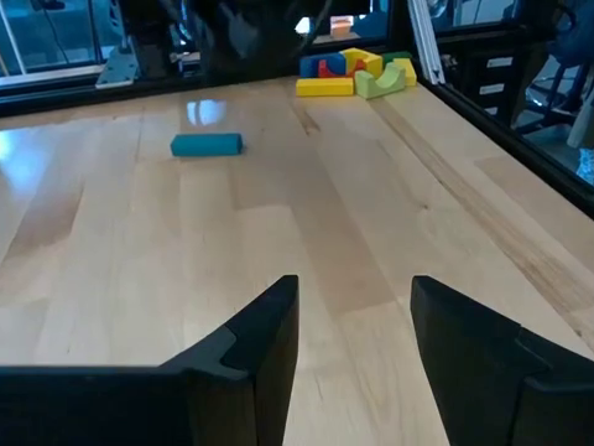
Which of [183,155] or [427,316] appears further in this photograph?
[183,155]

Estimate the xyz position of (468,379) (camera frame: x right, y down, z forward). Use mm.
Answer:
(32, 29, 72)

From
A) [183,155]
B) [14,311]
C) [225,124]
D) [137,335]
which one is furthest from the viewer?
[225,124]

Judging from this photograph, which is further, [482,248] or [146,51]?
[146,51]

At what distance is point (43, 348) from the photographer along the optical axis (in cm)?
25.8

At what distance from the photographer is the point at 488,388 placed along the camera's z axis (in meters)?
0.066

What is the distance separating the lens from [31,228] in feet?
1.168

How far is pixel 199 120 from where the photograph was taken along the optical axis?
49.9 centimetres

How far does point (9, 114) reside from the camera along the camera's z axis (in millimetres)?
544

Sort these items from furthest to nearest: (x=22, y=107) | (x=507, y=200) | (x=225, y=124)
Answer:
(x=22, y=107)
(x=225, y=124)
(x=507, y=200)

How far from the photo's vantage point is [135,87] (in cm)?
55.9

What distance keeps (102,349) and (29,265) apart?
117 mm

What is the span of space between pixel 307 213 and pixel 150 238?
0.133 metres

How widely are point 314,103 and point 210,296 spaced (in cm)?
32.5

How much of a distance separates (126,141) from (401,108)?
1.084ft

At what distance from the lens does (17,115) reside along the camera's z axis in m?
0.543

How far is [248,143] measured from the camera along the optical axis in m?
0.448

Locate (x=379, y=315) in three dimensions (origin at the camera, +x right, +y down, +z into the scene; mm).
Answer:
(54, 60, 260)

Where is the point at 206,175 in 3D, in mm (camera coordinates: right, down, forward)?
(-90, -47, 403)

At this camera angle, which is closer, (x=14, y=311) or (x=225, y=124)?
(x=14, y=311)

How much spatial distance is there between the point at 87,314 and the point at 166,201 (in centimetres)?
12.9

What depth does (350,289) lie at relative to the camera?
0.912 feet

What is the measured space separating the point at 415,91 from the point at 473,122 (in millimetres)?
100
